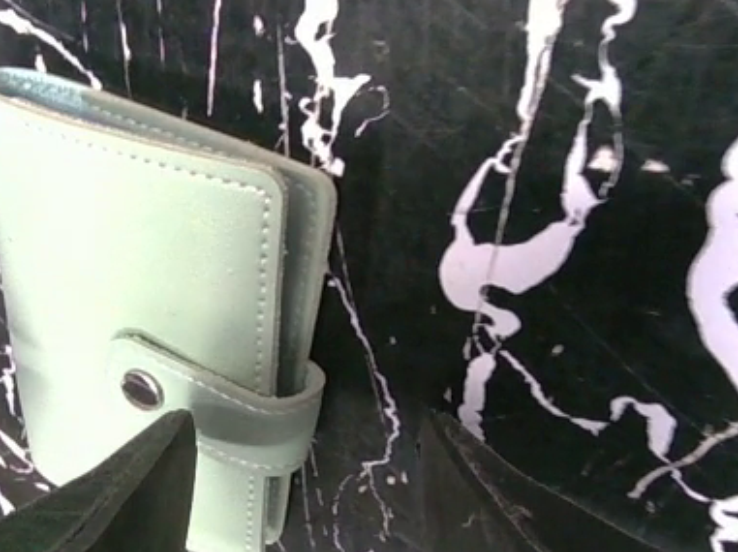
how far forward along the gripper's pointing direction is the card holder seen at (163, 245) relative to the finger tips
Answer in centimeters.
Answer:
1.9 centimeters along the approach axis.
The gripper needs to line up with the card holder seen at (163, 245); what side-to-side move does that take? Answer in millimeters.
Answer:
From here, 26 millimeters left.
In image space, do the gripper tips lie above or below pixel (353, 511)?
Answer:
In the image, the gripper tips are above pixel (353, 511).
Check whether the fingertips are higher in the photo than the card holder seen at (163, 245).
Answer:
No.
